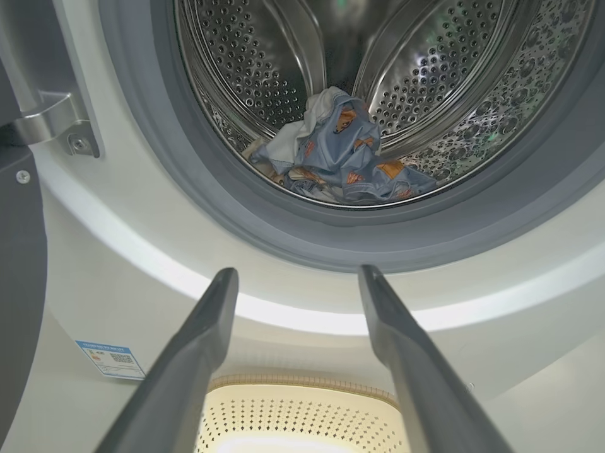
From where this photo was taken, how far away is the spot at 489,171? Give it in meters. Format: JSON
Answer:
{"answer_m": 0.254}
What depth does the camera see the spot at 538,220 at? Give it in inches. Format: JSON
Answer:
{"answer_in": 8.6}
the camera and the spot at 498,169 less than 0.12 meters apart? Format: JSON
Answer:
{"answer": false}
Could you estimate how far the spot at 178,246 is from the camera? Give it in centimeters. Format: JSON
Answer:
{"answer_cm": 23.0}
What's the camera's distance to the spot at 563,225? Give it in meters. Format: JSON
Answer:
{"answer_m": 0.222}
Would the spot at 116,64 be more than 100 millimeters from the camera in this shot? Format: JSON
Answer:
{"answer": true}
